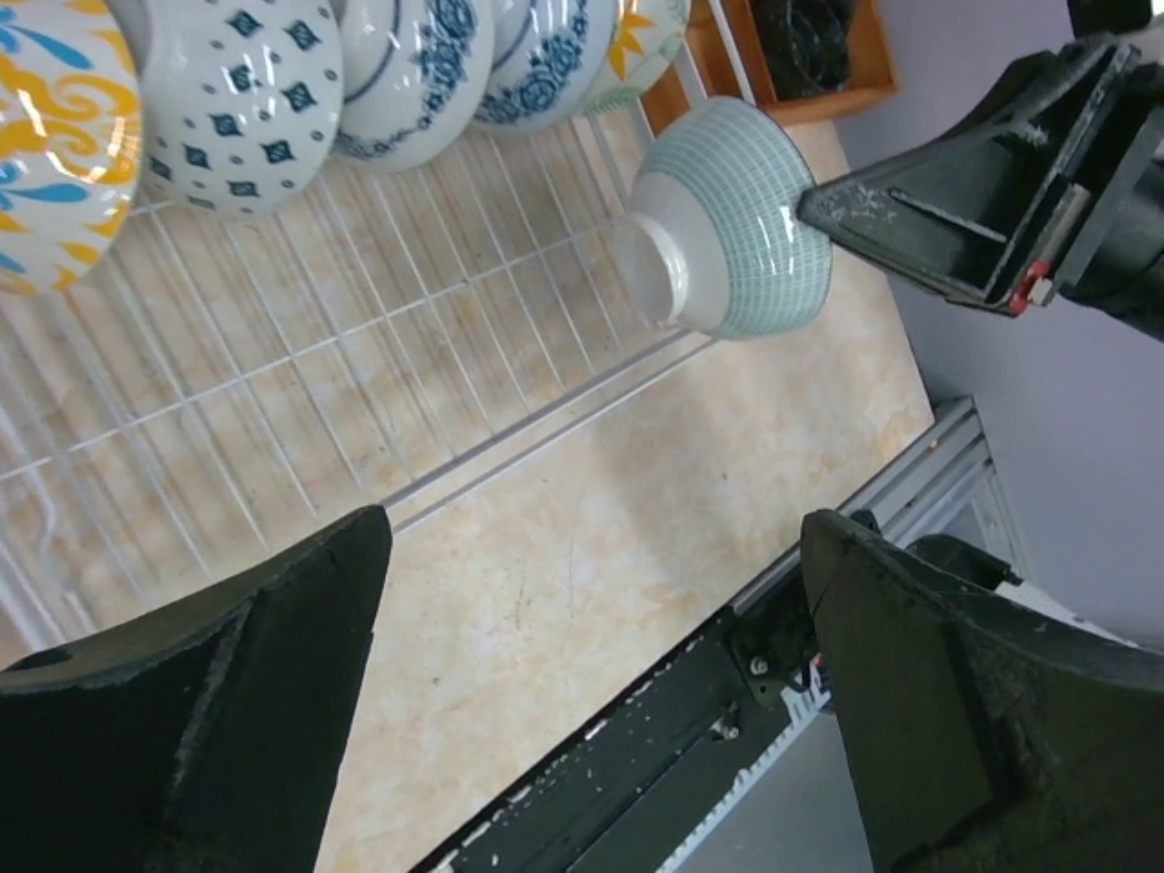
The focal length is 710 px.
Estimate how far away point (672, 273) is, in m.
0.306
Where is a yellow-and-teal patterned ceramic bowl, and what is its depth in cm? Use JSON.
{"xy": [70, 108], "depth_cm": 22.9}
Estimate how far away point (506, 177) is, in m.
0.466
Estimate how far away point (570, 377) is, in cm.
48.4
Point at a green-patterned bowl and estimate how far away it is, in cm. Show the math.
Location: (717, 255)
Opposite edges: (704, 331), (761, 113)
Size in pixels = √((761 − 704)² + (331 − 113)²) = 225 px
True size ≈ 9.3 cm
Distance from the camera = focal length × true size / size in pixels = 710 × 9.3 / 225 = 29.3 cm
